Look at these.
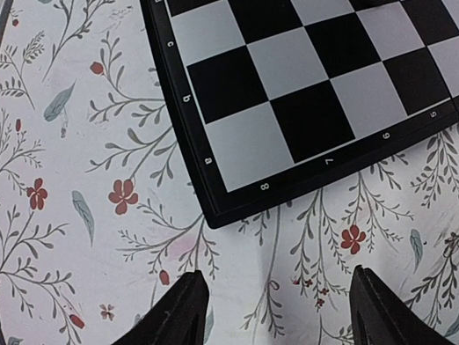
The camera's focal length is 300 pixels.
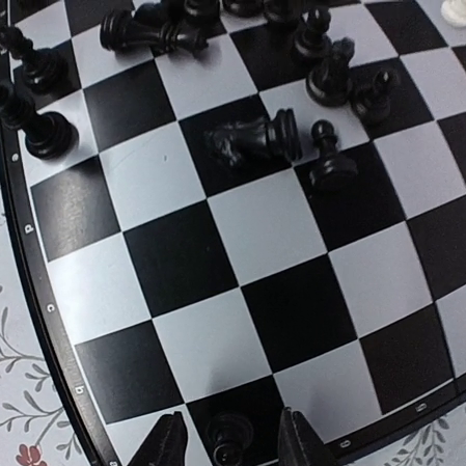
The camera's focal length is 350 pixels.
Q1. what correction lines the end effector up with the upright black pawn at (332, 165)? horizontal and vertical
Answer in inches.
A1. right by 1.2, up by 2.6

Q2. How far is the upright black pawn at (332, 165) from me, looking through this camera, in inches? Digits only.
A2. 4.1

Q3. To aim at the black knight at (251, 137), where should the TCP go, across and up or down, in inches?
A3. right by 0.3, up by 2.8

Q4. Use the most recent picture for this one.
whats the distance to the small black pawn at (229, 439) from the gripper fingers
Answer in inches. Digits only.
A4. 0.7

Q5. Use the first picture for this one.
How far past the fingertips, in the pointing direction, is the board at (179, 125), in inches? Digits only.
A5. 2.5

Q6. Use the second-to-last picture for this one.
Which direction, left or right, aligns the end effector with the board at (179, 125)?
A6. left

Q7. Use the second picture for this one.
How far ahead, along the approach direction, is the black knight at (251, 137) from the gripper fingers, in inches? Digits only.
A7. 2.0

